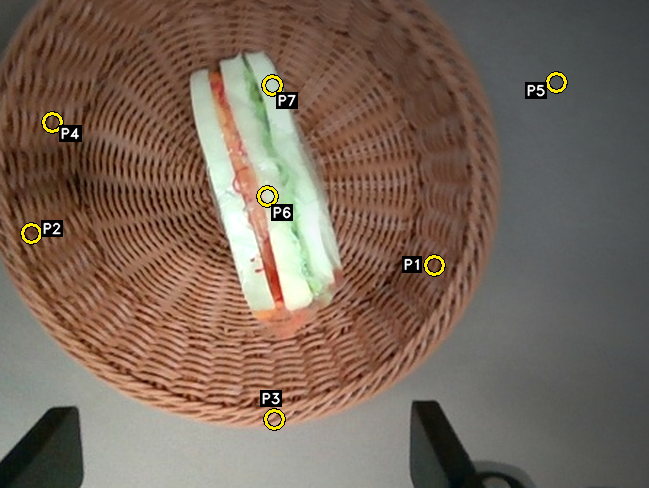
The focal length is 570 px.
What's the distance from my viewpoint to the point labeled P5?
34.6 centimeters.
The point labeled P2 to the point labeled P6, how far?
16.6 centimeters.
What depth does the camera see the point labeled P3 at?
36.3 centimeters.
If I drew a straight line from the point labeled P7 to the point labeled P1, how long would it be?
14.4 centimeters.
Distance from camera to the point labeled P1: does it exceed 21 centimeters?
Yep.
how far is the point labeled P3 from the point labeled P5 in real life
27.6 centimeters.
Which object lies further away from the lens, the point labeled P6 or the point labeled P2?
The point labeled P2.
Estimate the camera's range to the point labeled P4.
33.1 centimeters.
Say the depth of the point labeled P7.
29.7 centimeters.
